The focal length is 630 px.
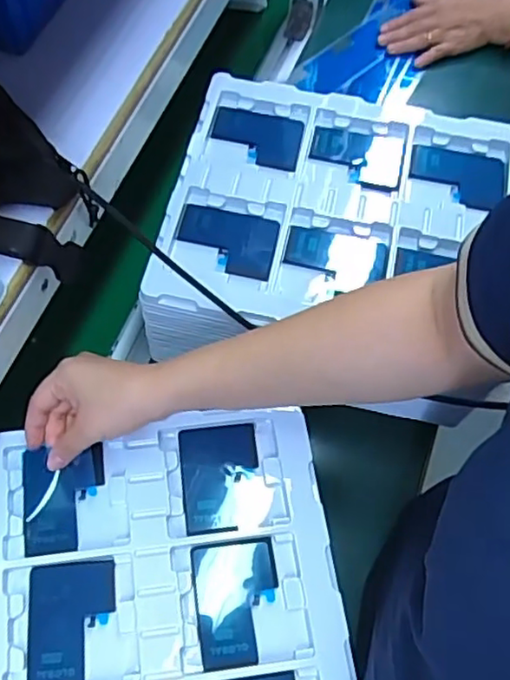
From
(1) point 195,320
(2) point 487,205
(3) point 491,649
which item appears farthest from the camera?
(2) point 487,205

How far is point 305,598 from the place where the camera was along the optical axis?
1.559ft

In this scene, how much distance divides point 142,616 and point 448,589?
286mm

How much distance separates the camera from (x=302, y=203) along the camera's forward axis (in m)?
0.598

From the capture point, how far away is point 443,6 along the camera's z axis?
860mm

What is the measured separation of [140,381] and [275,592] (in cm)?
19.7

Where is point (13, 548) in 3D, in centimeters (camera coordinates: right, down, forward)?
(-19.2, 16.7, 47.2)

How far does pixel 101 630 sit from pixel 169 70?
0.524m

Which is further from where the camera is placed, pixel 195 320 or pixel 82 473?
pixel 195 320

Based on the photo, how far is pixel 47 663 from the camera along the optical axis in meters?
0.440

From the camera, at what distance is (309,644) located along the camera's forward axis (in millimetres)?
458

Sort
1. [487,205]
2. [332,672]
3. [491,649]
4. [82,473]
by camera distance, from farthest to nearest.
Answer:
1. [487,205]
2. [82,473]
3. [332,672]
4. [491,649]

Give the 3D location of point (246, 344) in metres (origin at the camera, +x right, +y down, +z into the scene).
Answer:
(-0.008, 0.006, 0.453)

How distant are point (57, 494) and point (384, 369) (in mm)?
276

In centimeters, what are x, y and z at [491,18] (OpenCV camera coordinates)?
(29.9, -40.8, 86.1)

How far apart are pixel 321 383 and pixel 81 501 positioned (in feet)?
0.731

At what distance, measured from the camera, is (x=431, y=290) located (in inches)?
15.87

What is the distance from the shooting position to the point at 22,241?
0.421 metres

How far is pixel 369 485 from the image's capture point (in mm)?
669

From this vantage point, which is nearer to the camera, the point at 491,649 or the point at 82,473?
the point at 491,649

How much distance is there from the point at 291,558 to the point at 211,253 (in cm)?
27.4

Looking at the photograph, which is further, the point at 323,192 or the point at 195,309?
the point at 323,192

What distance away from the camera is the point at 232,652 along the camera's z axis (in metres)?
0.454
